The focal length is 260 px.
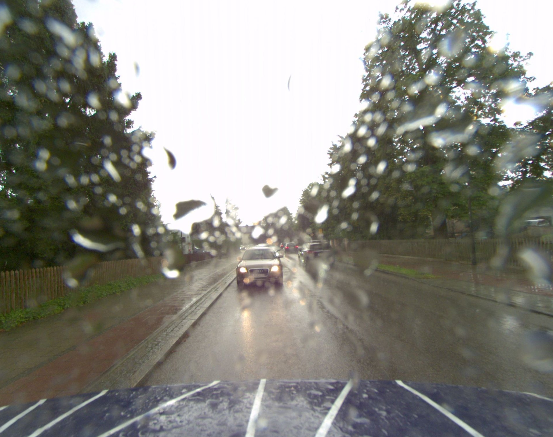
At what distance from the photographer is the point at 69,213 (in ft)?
23.8

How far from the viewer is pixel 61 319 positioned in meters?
5.73

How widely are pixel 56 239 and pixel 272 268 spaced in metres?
7.05

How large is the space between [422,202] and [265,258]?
10646 mm

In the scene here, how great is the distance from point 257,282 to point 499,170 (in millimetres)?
14476

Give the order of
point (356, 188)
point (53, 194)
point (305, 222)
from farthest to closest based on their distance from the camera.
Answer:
point (305, 222) > point (356, 188) > point (53, 194)

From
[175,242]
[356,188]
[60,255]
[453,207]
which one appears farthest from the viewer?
[356,188]

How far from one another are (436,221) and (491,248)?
6266 millimetres

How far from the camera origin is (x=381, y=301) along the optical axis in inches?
272

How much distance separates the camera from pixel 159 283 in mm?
11435

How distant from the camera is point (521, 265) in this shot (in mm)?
9256

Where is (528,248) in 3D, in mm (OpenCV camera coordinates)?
(8234, 1025, 9019)

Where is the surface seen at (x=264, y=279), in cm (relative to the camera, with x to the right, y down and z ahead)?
(-44, 213, 892)

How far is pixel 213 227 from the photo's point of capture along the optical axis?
3963 centimetres

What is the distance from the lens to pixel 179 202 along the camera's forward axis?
1573cm

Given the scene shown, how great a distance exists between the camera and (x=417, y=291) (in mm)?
7938

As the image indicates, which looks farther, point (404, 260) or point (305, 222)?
point (305, 222)

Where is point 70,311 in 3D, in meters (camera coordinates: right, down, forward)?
(-5.13, 2.28, 6.08)

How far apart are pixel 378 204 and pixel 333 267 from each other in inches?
272

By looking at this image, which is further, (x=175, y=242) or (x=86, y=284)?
(x=175, y=242)

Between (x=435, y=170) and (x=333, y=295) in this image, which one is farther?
(x=435, y=170)

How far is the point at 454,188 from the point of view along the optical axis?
1443 centimetres

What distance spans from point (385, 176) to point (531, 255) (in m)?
8.51
